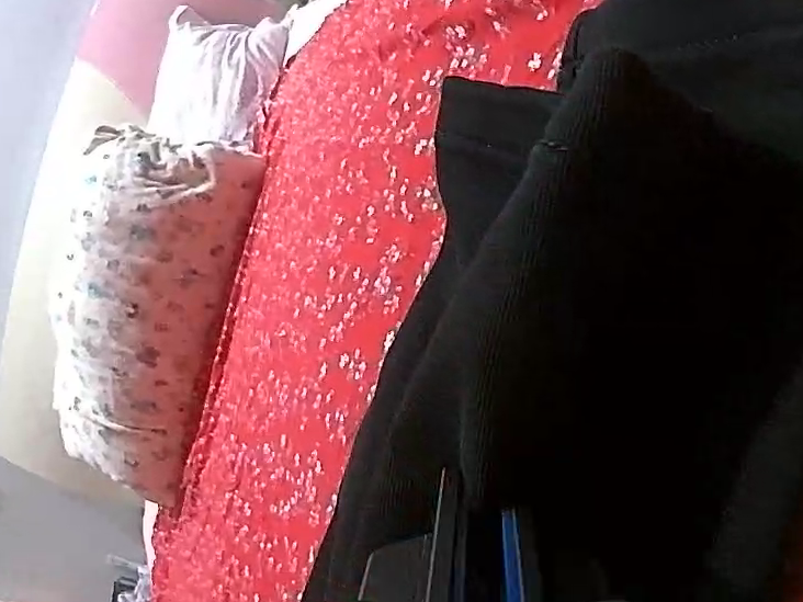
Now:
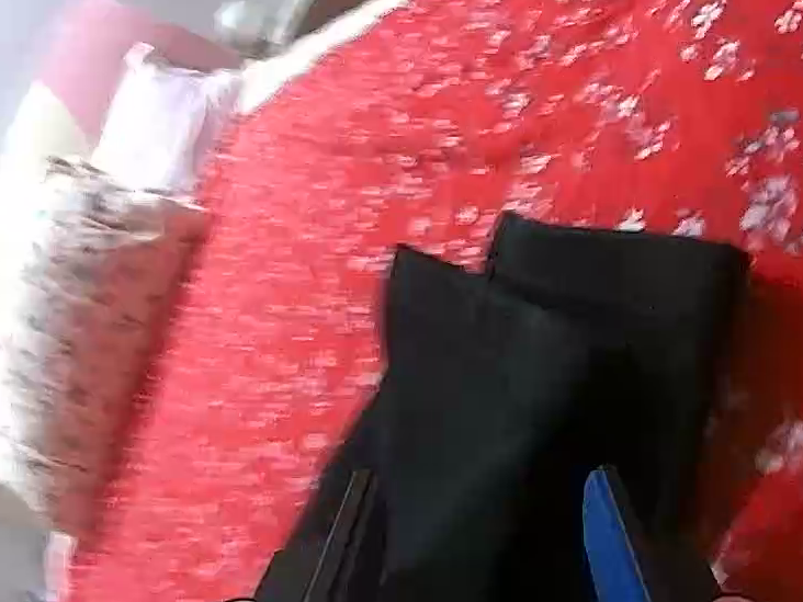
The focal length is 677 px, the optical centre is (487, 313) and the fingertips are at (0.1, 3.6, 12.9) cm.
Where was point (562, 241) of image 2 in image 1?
out of view
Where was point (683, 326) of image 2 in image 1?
out of view
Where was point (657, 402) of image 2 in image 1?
out of view
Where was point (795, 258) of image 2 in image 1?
out of view
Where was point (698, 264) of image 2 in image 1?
out of view
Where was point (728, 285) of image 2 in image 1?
out of view
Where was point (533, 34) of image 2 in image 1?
out of view
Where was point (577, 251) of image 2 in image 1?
[677, 2]
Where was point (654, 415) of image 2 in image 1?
out of view
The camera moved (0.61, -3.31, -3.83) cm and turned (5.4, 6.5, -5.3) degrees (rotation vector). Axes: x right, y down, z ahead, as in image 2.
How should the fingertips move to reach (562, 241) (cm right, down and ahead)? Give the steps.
Same point in image 1: out of view, so can't triangulate
Estimated depth ≈ 17.5 cm
Right of the camera = (x - centre x) * depth / focal length = (562 - 487) * 17.5 / 677 = 1.9 cm
Down from the camera = (y - centre y) * depth / focal length = (241 - 313) * 17.5 / 677 = -1.9 cm
Offset = (right, down, depth) - fingertips = (1.9, -1.9, 17.5) - (0.1, 3.6, 12.9) = (1.8, -5.5, 4.6) cm
Between the fingers? no
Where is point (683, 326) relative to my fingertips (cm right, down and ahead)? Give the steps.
Same point in image 1: out of view, so can't triangulate
Estimated depth ≈ 14.6 cm
Right of the camera = (x - centre x) * depth / focal length = (683 - 487) * 14.6 / 677 = 4.2 cm
Down from the camera = (y - centre y) * depth / focal length = (326 - 313) * 14.6 / 677 = 0.3 cm
Offset = (right, down, depth) - fingertips = (4.2, 0.3, 14.6) - (0.1, 3.6, 12.9) = (4.1, -3.3, 1.7) cm
Between the fingers? no
